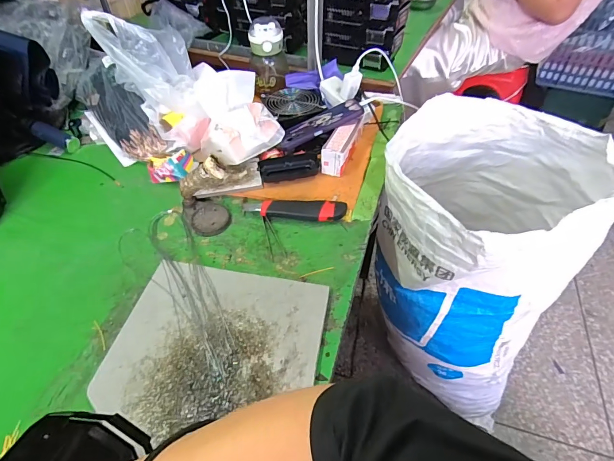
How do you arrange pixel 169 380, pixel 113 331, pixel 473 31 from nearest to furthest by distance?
pixel 169 380 < pixel 113 331 < pixel 473 31

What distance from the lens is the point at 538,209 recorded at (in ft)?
2.54

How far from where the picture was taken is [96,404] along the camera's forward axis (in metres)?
0.39

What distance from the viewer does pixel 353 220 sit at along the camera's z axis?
0.58 metres

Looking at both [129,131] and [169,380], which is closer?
[169,380]

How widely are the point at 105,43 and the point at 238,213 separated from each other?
0.37 metres

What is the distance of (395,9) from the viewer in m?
0.85

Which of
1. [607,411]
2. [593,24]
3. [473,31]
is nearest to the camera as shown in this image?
[607,411]

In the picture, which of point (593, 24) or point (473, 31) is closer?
point (473, 31)

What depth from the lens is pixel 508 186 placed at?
30.92 inches

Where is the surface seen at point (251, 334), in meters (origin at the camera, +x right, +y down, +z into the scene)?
(-0.070, 0.130, 0.438)

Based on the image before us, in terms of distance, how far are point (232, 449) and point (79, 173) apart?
0.67m

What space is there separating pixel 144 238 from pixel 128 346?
19.4cm

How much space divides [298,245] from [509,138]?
497mm

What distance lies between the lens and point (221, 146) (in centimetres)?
62.5

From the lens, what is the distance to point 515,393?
1055mm

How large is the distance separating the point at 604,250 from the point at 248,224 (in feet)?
4.87

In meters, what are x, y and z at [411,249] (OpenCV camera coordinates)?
(0.173, 0.032, 0.599)

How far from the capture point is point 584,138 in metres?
0.61

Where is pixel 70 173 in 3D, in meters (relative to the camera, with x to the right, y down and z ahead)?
(-0.477, -0.114, 0.693)

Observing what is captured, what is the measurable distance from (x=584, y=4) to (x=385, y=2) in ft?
3.18

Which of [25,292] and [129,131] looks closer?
[25,292]

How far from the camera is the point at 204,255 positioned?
542 mm
